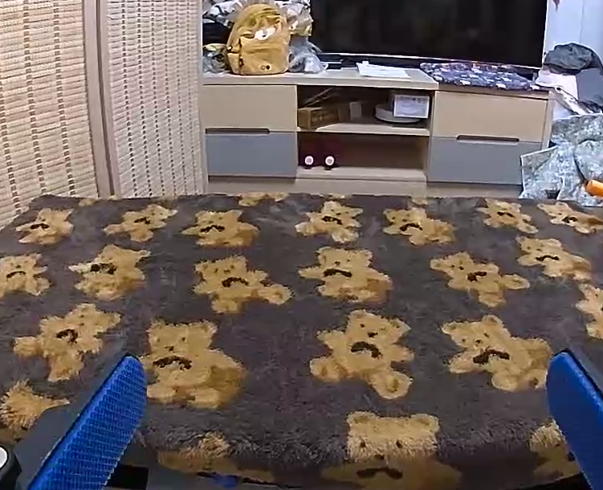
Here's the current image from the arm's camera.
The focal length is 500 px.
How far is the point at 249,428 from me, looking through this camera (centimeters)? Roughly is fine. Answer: 40 centimeters.
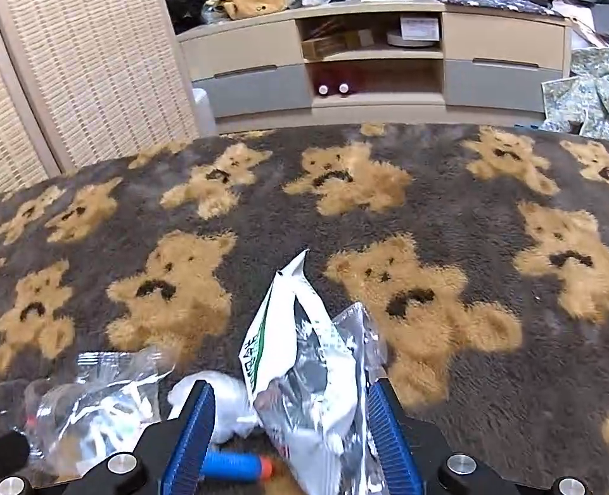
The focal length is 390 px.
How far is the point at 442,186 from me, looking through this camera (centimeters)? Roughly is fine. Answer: 32 centimeters.
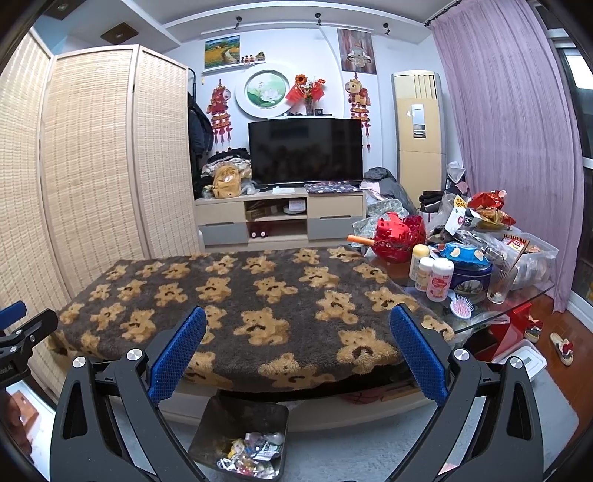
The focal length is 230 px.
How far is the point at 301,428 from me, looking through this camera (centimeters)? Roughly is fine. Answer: 52 centimeters.
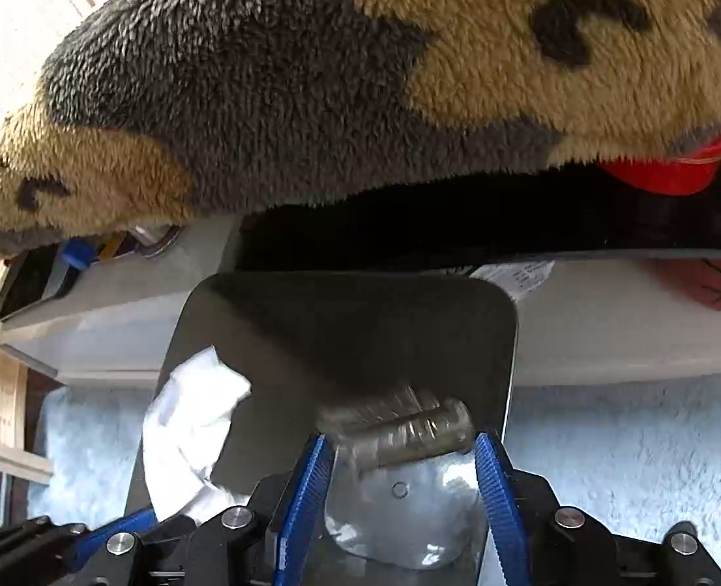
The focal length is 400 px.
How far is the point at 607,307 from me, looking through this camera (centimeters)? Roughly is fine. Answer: 28 centimeters.
